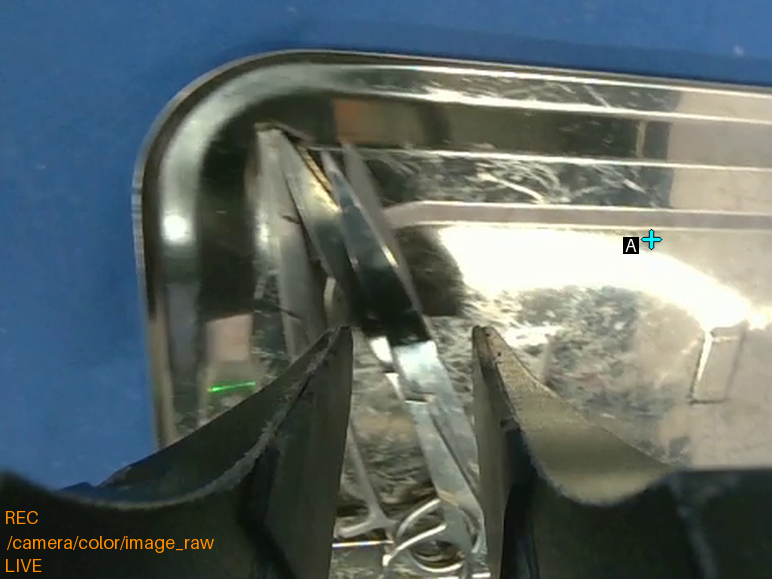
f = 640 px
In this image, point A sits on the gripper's right.
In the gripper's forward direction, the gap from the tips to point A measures 1.1 inches.
